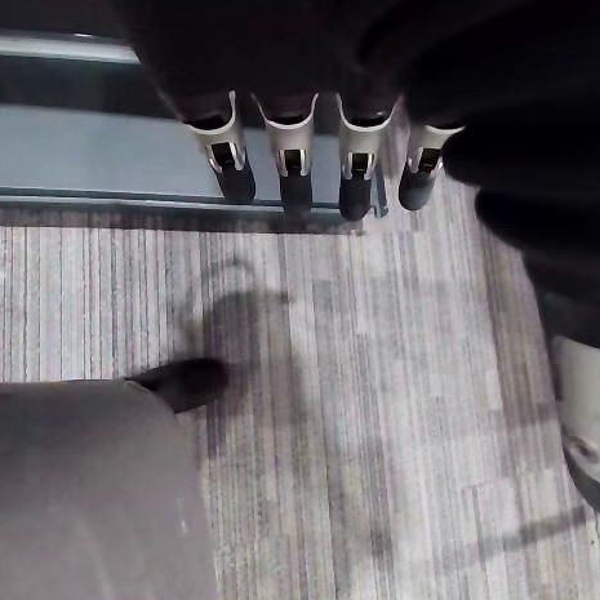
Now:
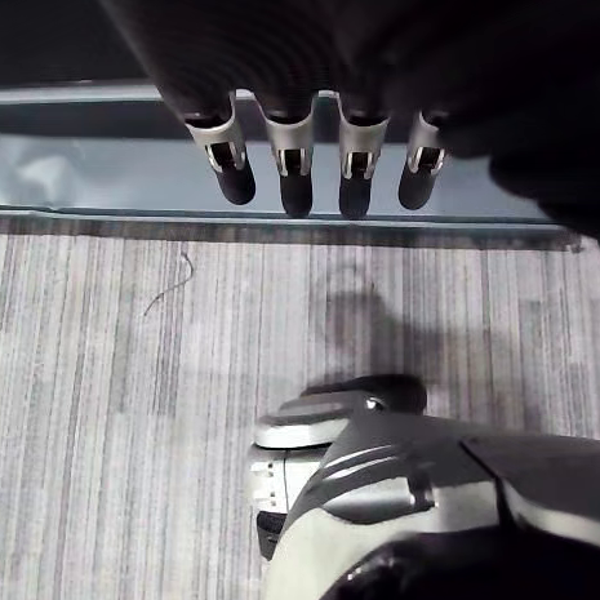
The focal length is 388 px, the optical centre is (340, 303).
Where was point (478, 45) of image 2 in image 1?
on the gripper
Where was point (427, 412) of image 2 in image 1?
[229, 393]
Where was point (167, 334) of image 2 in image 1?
out of view
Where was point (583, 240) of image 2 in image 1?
[364, 226]
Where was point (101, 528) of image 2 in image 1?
out of view
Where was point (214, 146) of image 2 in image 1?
on the gripper
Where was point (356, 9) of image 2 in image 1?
on the gripper
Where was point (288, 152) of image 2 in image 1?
on the gripper
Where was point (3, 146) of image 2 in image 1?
out of view
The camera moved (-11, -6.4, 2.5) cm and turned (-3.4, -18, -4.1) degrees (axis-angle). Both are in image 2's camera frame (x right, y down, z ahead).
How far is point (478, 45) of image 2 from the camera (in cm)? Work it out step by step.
Match in image 1: it moves with the camera, so can't triangulate
Depth by eye ≈ 5.9 cm
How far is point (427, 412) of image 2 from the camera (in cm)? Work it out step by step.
Match in image 1: (229, 393)
Lens distortion: small
Corrected for the turn = (229, 393) rotated by (3.4, 18, 4.1) degrees = (349, 362)
Shift in x = 349 - 427 = -78 px
Pixels from centre = 349 - 340 = 9 px
Depth = (focal length × move right - pixels from centre × move ahead) / shift = (388 × (-11) - 9 × 2.5) / (-78) = (-4268 - 22.5) / (-78) = -4290.5 / (-78) = 55.0 cm
